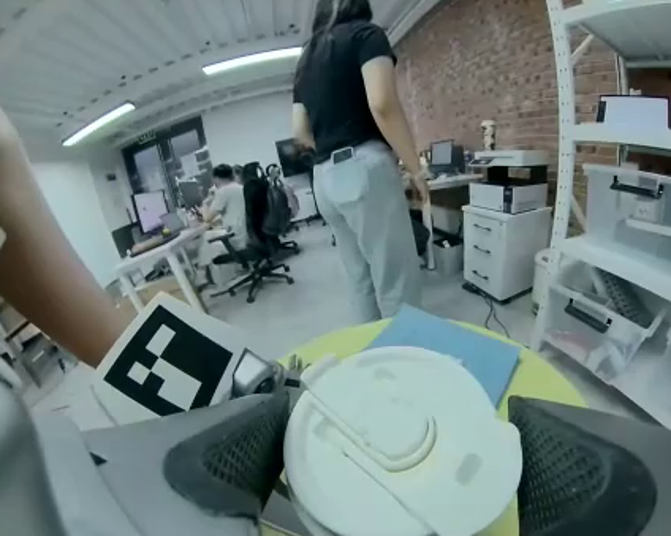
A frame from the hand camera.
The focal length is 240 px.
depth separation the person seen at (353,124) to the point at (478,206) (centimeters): 53.9
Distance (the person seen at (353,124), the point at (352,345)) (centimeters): 71.5
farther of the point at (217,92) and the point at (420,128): point at (217,92)
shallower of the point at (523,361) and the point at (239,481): point at (239,481)
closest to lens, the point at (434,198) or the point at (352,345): point at (352,345)
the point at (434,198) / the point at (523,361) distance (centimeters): 267.4
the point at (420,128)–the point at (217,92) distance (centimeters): 373.3
